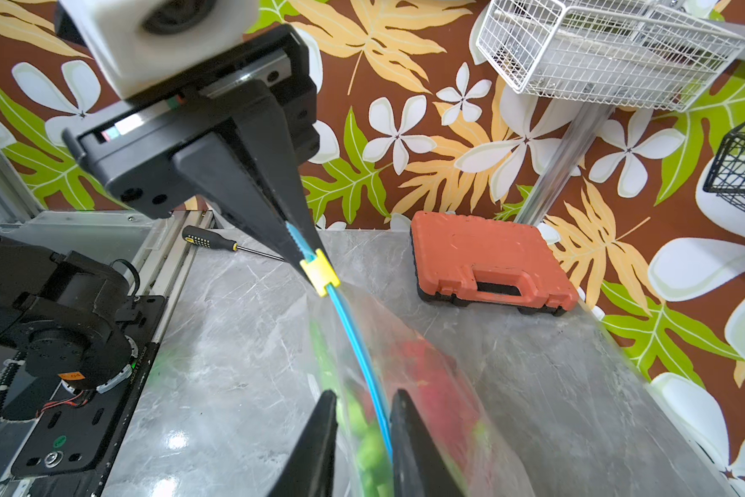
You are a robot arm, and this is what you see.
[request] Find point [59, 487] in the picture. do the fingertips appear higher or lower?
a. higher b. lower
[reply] a
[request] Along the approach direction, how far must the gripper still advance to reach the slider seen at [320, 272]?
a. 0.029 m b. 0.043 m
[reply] b
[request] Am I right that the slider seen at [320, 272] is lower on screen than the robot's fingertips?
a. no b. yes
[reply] a
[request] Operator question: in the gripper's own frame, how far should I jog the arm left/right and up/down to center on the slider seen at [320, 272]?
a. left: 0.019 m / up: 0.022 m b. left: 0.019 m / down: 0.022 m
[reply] a
